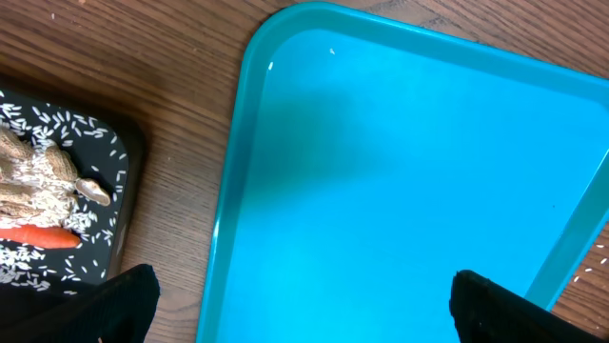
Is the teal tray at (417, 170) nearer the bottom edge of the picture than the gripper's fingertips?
no
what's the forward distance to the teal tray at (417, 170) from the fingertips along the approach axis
145 millimeters
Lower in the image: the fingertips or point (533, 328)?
point (533, 328)
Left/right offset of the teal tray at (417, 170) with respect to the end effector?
right 87 millimeters
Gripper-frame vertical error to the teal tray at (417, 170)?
down 32 millimeters
